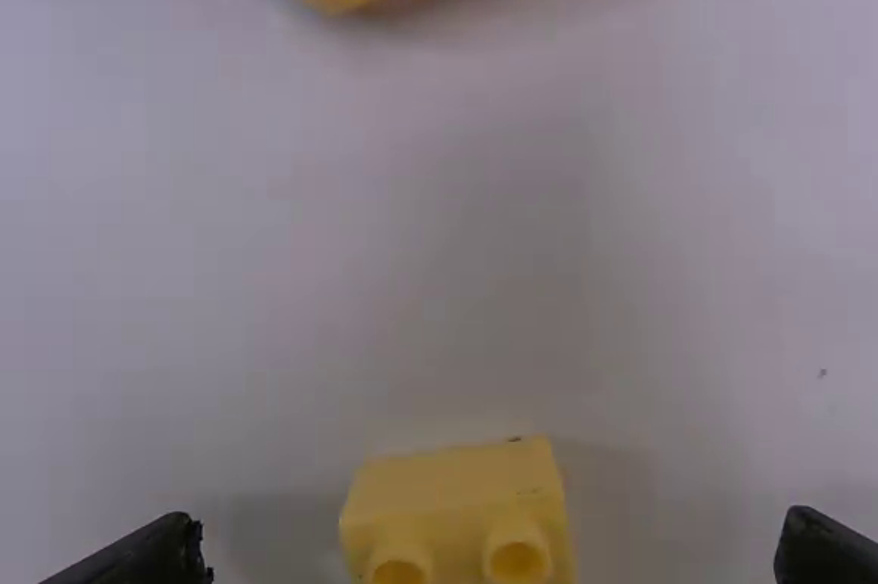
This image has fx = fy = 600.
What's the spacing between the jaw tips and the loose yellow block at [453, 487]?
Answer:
The loose yellow block at [453, 487] is located 16 mm from the end effector's fingertips.
